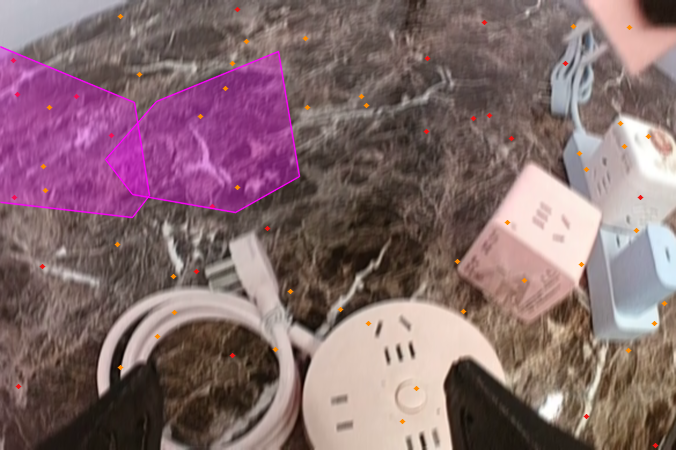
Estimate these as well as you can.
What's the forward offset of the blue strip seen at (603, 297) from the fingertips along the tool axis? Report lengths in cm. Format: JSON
{"answer_cm": 8.4}
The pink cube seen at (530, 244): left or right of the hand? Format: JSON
{"answer": "right"}
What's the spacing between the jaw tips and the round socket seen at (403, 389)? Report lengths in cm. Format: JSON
{"answer_cm": 9.3}
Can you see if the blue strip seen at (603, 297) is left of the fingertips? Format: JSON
{"answer": false}
